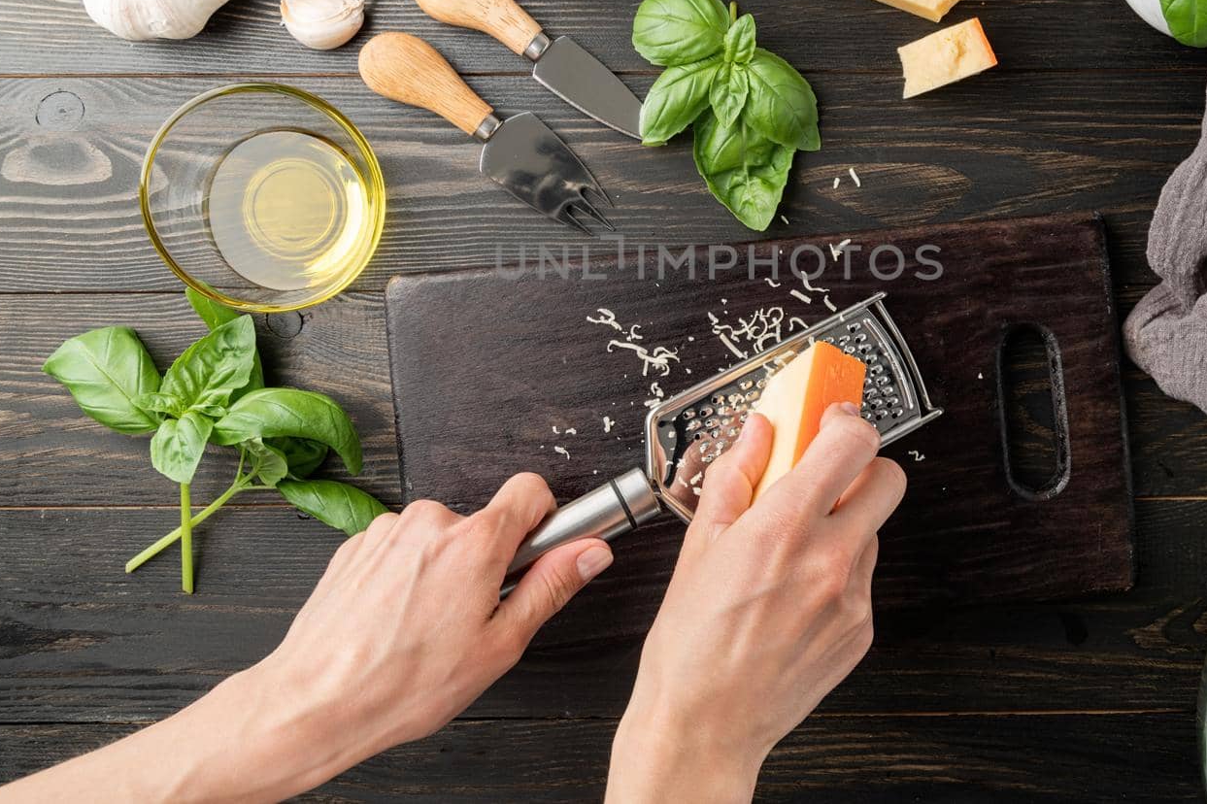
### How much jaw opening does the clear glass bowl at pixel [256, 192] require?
~10 centimeters

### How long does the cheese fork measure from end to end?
~12 centimeters

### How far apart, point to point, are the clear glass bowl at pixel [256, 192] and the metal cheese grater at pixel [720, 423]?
~20 centimeters

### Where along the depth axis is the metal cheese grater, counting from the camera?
~48 centimeters

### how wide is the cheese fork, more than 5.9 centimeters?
no

